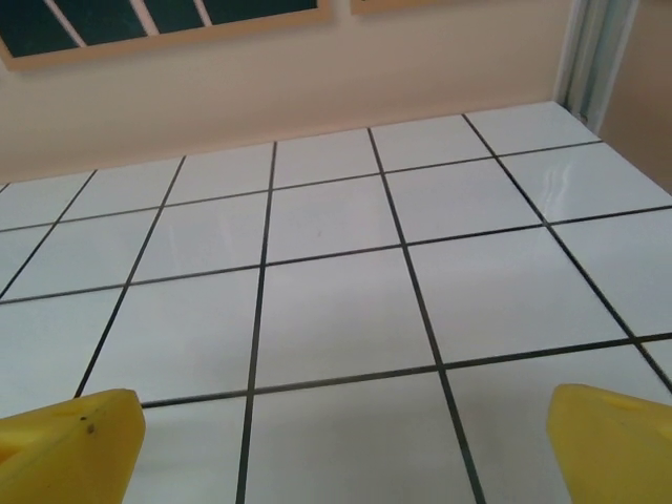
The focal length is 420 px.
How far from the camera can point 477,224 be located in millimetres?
298

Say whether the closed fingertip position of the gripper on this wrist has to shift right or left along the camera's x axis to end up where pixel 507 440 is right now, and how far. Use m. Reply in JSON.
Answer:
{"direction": "right", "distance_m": 0.074}

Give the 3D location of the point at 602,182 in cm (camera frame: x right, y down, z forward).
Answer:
(20.5, -5.7, 31.7)

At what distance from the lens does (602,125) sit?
43.1 centimetres

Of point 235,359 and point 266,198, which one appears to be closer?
point 235,359

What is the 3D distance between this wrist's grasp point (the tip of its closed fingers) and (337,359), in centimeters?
13.5

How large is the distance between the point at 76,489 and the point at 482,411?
0.170m

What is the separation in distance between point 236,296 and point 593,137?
0.340 m

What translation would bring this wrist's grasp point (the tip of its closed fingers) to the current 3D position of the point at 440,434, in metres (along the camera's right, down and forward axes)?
(0.046, 0.047, 0.095)

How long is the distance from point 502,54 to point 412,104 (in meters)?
0.104

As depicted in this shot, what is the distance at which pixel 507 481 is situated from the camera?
170 mm

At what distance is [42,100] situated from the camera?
0.432 metres

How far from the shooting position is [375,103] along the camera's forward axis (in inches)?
17.87

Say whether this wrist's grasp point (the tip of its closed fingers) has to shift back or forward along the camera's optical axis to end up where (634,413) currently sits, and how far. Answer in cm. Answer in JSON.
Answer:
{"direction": "back", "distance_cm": 1.9}

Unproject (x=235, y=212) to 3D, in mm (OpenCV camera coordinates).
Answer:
(-84, -37, 350)

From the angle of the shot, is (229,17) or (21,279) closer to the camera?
(21,279)

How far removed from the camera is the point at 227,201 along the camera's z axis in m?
0.365

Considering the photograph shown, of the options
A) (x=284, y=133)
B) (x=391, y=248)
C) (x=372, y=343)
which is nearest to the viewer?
(x=372, y=343)

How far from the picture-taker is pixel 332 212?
13.08 inches

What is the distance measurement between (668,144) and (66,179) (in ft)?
1.896

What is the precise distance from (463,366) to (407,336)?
0.034 m

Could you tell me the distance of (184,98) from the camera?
43.9 centimetres

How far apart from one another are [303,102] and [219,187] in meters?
0.142

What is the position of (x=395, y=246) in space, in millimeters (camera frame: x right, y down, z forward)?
(42, -7, 291)

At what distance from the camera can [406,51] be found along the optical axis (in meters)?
0.425

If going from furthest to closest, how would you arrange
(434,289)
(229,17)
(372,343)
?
(229,17), (434,289), (372,343)

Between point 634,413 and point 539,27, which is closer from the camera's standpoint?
point 634,413
